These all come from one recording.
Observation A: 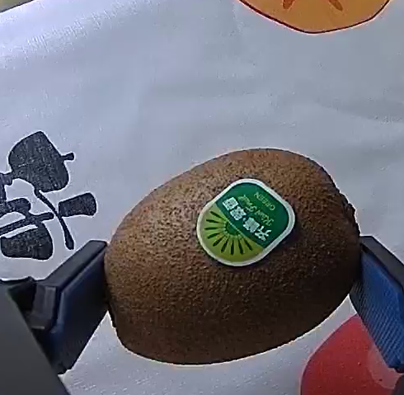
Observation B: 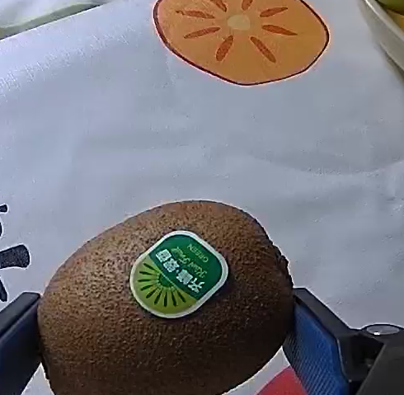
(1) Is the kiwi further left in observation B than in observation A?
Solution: yes
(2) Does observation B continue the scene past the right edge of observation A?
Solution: yes
